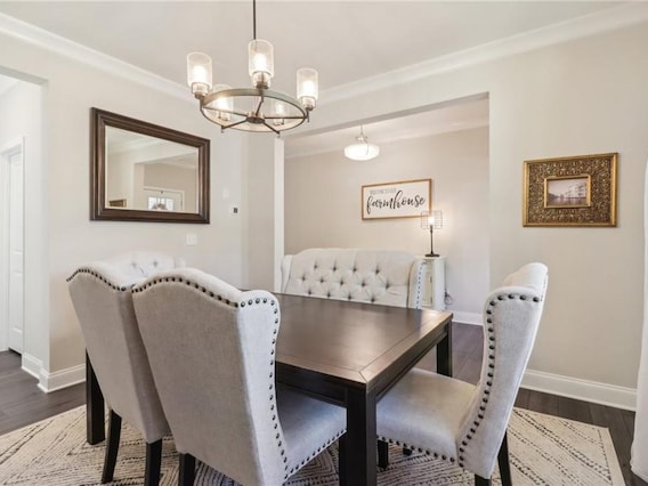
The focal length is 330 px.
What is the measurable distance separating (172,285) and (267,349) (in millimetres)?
296

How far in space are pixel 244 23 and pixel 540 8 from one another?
6.07ft

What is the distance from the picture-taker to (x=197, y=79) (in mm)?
1662

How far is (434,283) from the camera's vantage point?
387 centimetres

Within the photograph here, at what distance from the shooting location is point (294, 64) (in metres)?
2.71

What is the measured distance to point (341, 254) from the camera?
7.39 feet

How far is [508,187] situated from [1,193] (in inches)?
177

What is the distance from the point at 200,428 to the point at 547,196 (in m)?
2.46

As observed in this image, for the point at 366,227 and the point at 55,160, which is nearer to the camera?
the point at 55,160

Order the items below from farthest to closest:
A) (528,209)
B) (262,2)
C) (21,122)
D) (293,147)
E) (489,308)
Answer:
(293,147) → (21,122) → (528,209) → (262,2) → (489,308)

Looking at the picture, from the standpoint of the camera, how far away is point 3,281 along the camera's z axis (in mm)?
3286

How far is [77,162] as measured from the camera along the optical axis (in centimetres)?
257

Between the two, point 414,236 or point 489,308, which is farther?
point 414,236

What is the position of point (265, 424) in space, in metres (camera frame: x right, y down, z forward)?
(-0.16, 0.49, 0.91)

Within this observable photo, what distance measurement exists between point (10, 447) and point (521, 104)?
372cm

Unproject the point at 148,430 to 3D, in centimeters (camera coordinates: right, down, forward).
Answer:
(-62, 67, 121)

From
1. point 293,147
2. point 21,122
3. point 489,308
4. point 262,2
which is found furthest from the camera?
point 293,147

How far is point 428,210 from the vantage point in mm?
4292

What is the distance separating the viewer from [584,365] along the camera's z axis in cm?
220

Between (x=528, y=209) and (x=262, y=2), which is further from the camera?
(x=528, y=209)

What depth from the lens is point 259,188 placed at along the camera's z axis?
377cm

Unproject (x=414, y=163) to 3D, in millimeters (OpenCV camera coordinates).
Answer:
(1216, -1059, 4440)

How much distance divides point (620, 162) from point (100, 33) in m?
3.55
